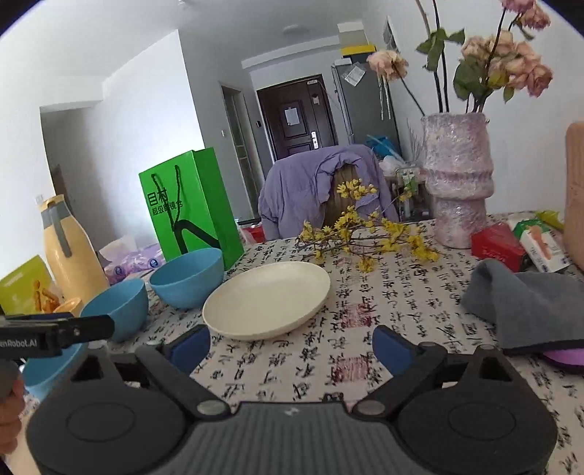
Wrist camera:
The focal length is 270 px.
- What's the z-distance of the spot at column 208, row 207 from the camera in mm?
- Approximately 522 mm.
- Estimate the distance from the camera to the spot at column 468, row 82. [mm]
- Approximately 267 mm.
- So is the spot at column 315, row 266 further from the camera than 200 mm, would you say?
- Yes.
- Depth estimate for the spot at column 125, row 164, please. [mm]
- Approximately 2702 mm.
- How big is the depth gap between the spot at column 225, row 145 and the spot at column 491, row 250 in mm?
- Approximately 2611 mm.
